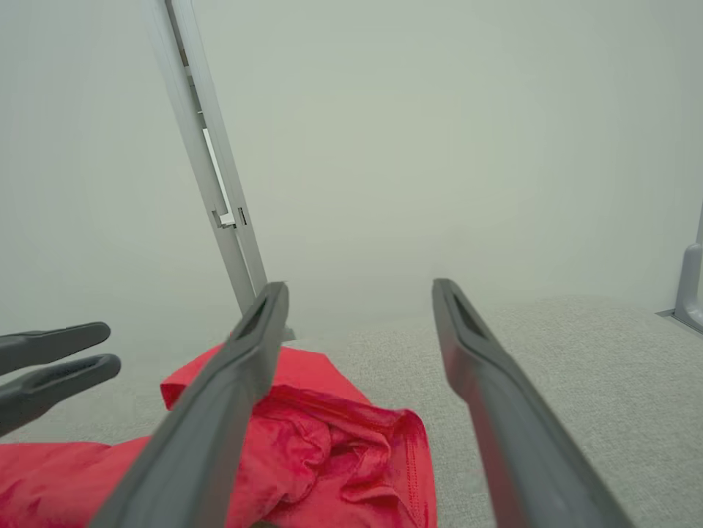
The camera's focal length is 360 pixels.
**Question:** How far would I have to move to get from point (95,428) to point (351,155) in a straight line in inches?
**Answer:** 21.7

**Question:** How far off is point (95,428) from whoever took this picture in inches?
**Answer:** 14.0

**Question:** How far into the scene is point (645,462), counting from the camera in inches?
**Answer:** 9.4

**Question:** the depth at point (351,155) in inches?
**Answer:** 26.4

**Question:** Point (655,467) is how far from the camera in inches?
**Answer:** 9.2

